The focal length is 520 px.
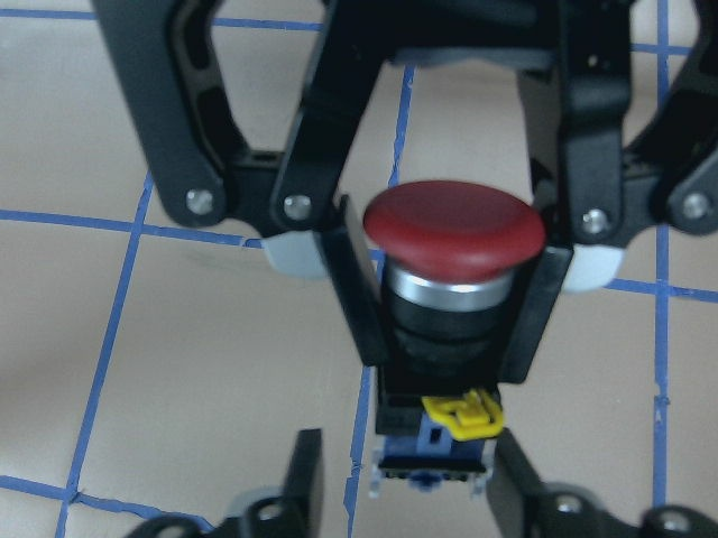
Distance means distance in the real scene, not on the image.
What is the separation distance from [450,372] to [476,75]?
0.445 meters

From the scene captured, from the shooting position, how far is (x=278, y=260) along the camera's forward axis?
11.3 centimetres

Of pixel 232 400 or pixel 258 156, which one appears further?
pixel 232 400

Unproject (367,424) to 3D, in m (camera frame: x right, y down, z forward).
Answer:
(0.003, 0.131, 0.436)

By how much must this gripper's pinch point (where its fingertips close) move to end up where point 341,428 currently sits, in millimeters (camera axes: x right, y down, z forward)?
(-31, 77, 275)

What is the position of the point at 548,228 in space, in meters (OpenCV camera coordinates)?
(0.041, -0.009, 0.117)

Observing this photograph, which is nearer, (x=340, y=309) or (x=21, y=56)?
(x=340, y=309)

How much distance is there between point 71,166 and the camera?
1.714 feet

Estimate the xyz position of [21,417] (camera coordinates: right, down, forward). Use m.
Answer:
(-0.306, 0.134, 0.461)

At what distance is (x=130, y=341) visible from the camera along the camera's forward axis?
0.471 metres

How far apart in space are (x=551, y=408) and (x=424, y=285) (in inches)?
14.22

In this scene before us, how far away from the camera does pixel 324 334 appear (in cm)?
45.7

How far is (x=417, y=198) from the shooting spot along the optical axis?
0.121 m

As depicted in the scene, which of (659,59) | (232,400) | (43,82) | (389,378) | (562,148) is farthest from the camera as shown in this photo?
(43,82)

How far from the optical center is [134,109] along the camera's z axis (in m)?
0.097

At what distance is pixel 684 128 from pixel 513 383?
2.75 inches

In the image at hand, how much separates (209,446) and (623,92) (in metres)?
0.433

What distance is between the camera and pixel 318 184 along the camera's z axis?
102mm

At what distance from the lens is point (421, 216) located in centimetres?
11.5

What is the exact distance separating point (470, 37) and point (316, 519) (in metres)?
0.119

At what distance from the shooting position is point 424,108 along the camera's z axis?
19.87 inches

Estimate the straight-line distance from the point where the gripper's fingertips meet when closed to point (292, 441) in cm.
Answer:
29.9

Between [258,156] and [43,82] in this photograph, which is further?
[43,82]

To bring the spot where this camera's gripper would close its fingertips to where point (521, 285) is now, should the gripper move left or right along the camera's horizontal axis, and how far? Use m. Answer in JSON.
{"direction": "right", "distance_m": 0.024}

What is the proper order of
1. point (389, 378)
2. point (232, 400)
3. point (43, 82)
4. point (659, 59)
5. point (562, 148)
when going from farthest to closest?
point (43, 82), point (659, 59), point (232, 400), point (389, 378), point (562, 148)

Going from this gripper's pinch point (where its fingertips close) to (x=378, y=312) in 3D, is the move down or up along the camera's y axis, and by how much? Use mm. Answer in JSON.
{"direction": "up", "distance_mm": 48}

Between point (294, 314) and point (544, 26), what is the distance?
0.397m
